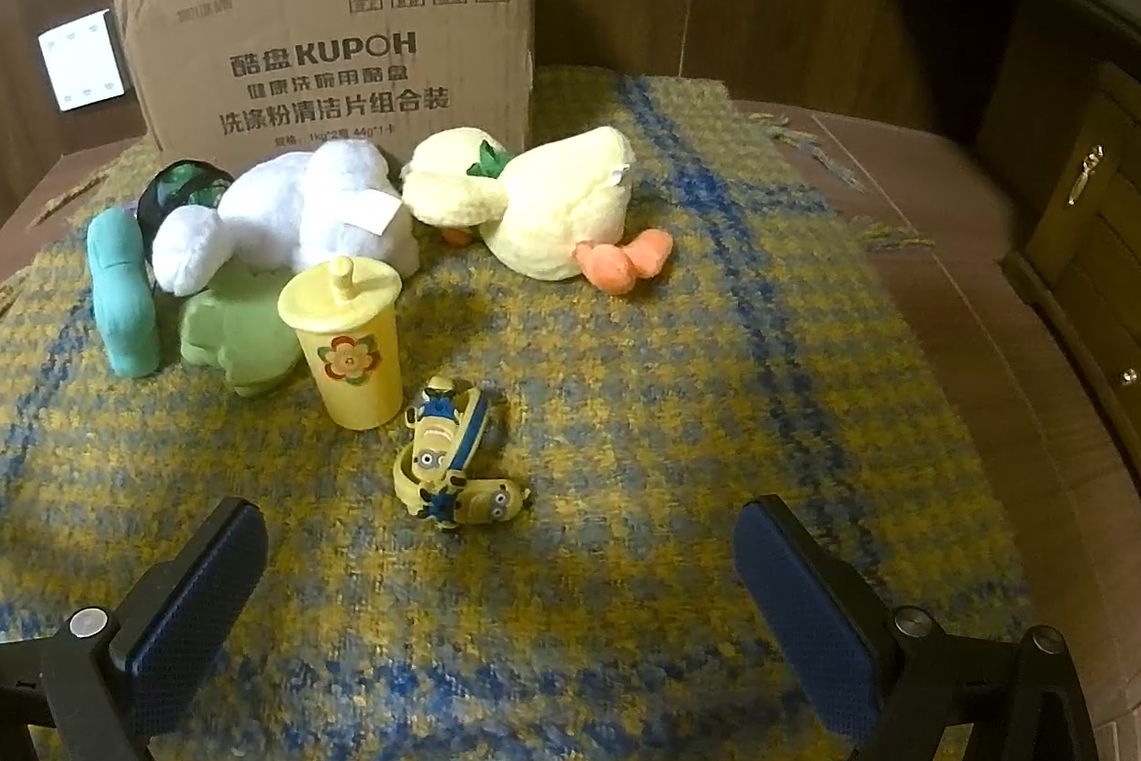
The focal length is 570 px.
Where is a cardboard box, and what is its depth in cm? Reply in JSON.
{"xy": [391, 33], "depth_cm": 26.2}
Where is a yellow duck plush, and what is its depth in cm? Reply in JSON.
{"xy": [549, 207], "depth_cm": 22.7}
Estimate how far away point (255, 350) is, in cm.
21.5
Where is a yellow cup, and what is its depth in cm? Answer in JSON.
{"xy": [341, 302], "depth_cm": 17.9}
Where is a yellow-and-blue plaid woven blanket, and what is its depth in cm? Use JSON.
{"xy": [554, 704], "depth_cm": 14.2}
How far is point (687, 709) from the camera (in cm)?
13.8
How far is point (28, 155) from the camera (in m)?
0.441
